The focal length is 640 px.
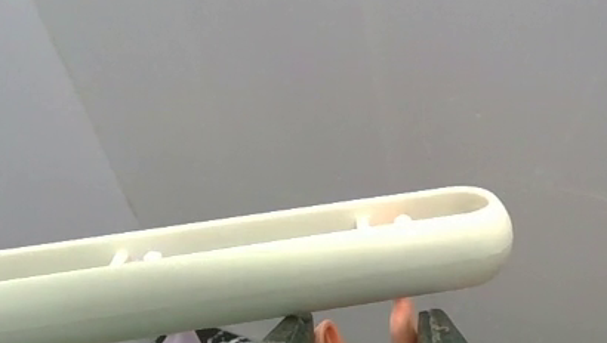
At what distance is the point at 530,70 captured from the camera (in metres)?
0.418

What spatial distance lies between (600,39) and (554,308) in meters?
0.227

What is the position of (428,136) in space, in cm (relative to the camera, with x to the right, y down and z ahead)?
(9.8, -2.7, 49.6)

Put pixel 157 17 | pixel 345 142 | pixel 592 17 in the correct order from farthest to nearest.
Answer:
pixel 157 17, pixel 345 142, pixel 592 17

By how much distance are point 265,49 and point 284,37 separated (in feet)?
0.084

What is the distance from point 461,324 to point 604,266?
16.3 cm

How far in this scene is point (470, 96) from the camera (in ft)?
1.499

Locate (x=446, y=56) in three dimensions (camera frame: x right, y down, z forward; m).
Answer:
(0.101, -0.080, 0.453)

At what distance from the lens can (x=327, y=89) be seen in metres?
0.534

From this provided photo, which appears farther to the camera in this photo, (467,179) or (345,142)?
(345,142)

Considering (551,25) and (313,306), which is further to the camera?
(551,25)

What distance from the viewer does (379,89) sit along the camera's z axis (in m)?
0.503

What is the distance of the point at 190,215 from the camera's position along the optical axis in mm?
747

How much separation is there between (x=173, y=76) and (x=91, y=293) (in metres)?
0.525

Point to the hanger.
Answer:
(139, 278)

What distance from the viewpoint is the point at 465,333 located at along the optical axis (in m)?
0.575

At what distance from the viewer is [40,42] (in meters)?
0.706

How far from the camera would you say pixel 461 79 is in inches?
17.90
